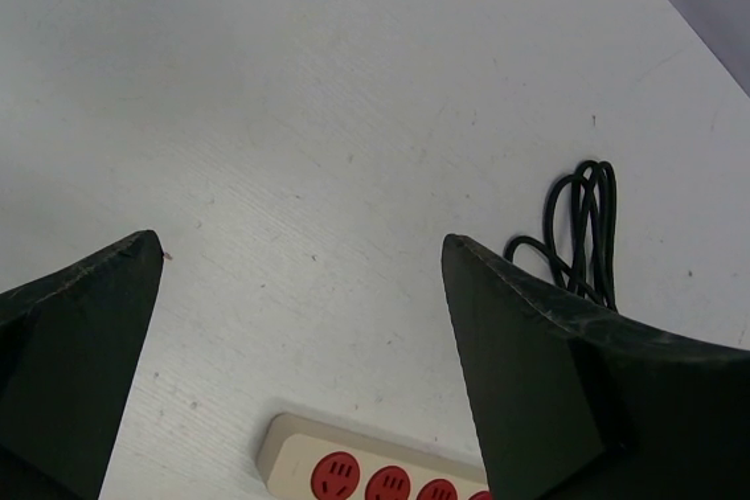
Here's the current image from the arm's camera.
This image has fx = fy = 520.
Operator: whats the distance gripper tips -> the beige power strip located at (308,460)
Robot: Looks like 268 mm.
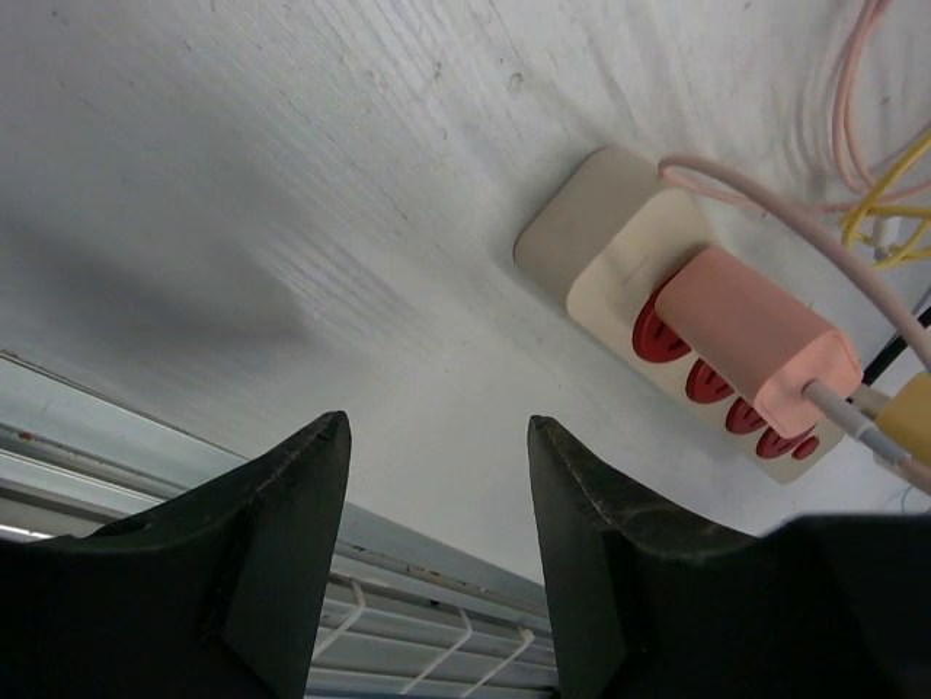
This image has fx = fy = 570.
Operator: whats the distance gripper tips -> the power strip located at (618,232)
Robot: Looks like 68 mm.
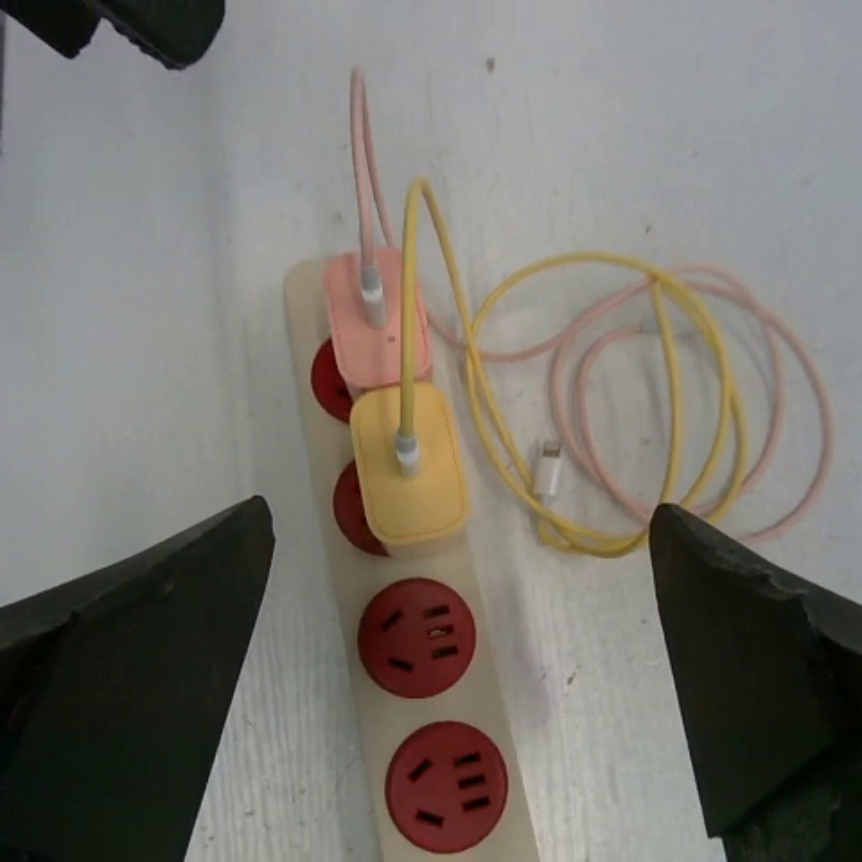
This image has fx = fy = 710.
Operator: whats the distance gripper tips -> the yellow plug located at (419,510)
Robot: Looks like 38 mm.
